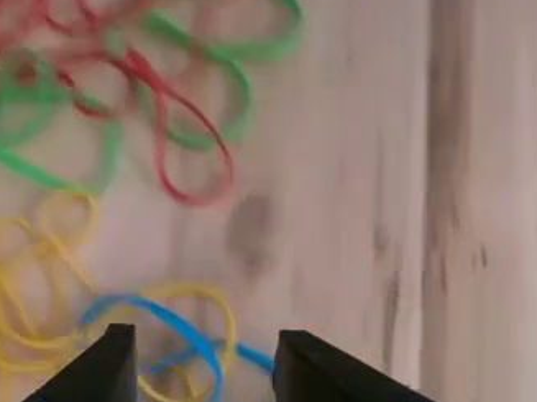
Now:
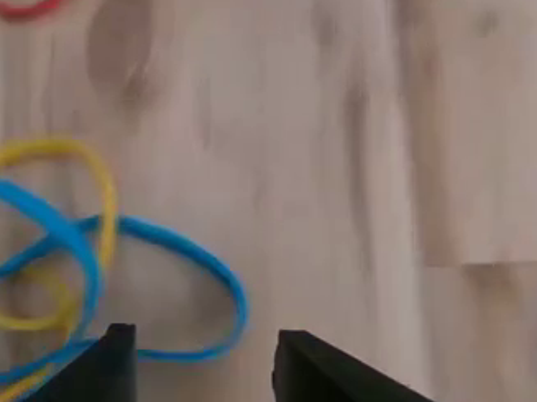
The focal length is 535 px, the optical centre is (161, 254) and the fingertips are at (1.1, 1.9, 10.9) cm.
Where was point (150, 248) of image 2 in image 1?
[256, 368]
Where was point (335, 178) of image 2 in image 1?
[374, 343]
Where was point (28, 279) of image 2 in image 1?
[176, 375]
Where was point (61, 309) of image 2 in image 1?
[194, 396]
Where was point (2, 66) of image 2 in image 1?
[172, 232]
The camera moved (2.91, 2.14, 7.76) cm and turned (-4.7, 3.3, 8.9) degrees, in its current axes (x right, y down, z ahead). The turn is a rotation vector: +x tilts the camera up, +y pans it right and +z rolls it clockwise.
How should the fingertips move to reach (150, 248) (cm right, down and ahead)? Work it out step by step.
Same point in image 1: (256, 368)
Lens distortion: small
Corrected for the turn = (256, 368) rotated by (4.7, -3.3, -8.9) degrees = (236, 309)
Parallax in x = 236 − 150 = 86 px
Pixels from centre = 236 − 161 = 75 px
Depth = (focal length × move right − pixels from centre × move ahead) ÷ parallax = (535 × 2.91 − 75 × 7.76) ÷ 86 = (1556.85 − 582) ÷ 86 = 974.85 ÷ 86 = 11.3 cm
Right of the camera = (x − centre x) × depth ÷ focal length = (150 − 161) × 11.3 ÷ 535 = -0.2 cm
Down from the camera = (y − centre y) × depth ÷ focal length = (248 − 254) × 11.3 ÷ 535 = -0.1 cm
Offset = (right, down, depth) − fingertips = (-0.2, -0.1, 11.3) − (1.1, 1.9, 10.9) = (-1.3, -2.0, 0.4) cm
Between the fingers? maybe
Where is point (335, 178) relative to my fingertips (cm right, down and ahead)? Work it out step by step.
Same point in image 1: (374, 343)
Lens distortion: small
Corrected for the turn = (374, 343) rotated by (4.7, -3.3, -8.9) degrees = (345, 267)
Parallax in y = 267 − 178 = 89 px
Pixels from centre = 267 − 254 = 13 px
Depth = (focal length × move down − pixels from centre × move ahead) ÷ parallax = (535 × 2.14 − 13 × 7.76) ÷ 89 = (1144.9 − 100.88) ÷ 89 = 1044.02 ÷ 89 = 11.7 cm
Right of the camera = (x − centre x) × depth ÷ focal length = (335 − 161) × 11.7 ÷ 535 = 3.8 cm
Down from the camera = (y − centre y) × depth ÷ focal length = (178 − 254) × 11.7 ÷ 535 = -1.7 cm
Offset = (right, down, depth) − fingertips = (3.8, -1.7, 11.7) − (1.1, 1.9, 10.9) = (2.7, -3.6, 0.8) cm
Between the fingers? no
